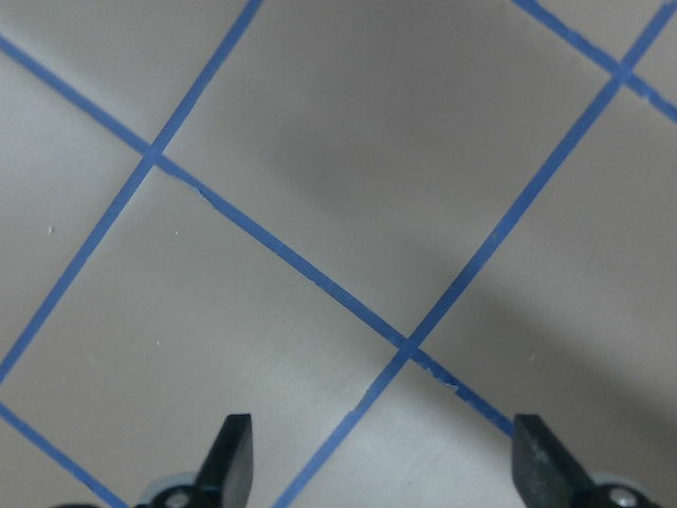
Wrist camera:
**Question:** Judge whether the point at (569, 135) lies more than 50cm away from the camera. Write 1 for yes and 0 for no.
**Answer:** 0

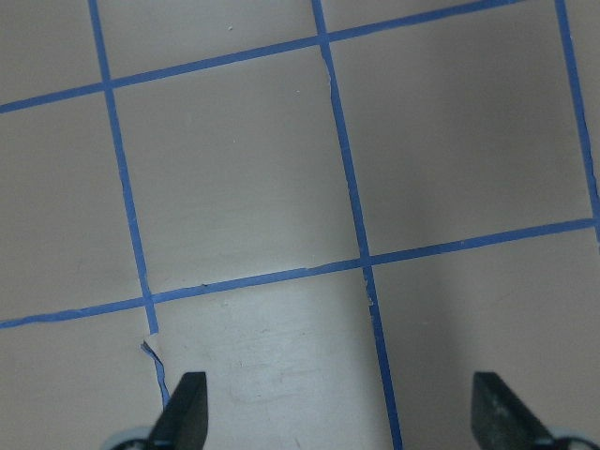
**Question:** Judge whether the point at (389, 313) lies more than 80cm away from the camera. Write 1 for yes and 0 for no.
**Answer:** 0

